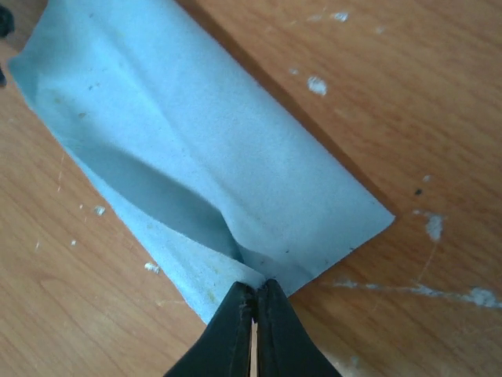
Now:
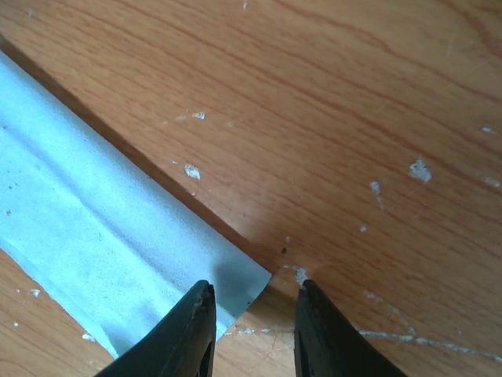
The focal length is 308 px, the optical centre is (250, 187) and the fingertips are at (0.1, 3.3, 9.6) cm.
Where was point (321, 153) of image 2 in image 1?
[498, 74]
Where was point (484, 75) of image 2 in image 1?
out of view
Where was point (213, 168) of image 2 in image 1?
[346, 83]
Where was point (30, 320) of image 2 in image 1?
[90, 240]
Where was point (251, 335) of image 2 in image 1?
[351, 290]
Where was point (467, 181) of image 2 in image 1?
out of view
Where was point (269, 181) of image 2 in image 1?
[417, 104]
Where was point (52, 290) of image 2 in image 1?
[119, 209]
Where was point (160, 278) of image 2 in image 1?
[242, 213]
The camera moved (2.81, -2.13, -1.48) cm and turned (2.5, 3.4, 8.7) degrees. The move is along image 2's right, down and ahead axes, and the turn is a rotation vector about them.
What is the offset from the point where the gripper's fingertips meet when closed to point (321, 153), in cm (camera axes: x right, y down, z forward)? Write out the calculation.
Match in image 1: (498, 74)
Lens distortion: small
Without the rotation = (498, 74) rotated by (-2.5, -3.4, -8.7) degrees = (448, 61)
Shift in x = 448 - 321 = 127 px
Pixels from centre = 448 - 250 = 198 px
Depth = (focal length × move right - pixels from centre × move ahead) / shift = (308 × 2.81 - 198 × (-1.48)) / 127 = (865.48 - (-293.04)) / 127 = 1158.52 / 127 = 9.1 cm
Right of the camera = (x - centre x) × depth / focal length = (321 - 250) × 9.1 / 308 = 2.1 cm
Down from the camera = (y - centre y) × depth / focal length = (153 - 187) × 9.1 / 308 = -1.0 cm
Offset = (right, down, depth) - fingertips = (2.1, -1.0, 9.1) - (0.1, 3.3, 9.6) = (2.0, -4.3, -0.5) cm
Between the fingers? no
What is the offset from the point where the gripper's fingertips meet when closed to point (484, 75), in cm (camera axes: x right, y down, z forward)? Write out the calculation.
Match in image 1: out of view, so can't triangulate
Depth ≈ 7.6 cm
Right of the camera = (x - centre x) × depth / focal length = (484 - 250) × 7.6 / 308 = 5.8 cm
Down from the camera = (y - centre y) × depth / focal length = (75 - 187) × 7.6 / 308 = -2.8 cm
Offset = (right, down, depth) - fingertips = (5.8, -2.8, 7.6) - (0.1, 3.3, 9.6) = (5.7, -6.1, -2.0) cm
Between the fingers? no
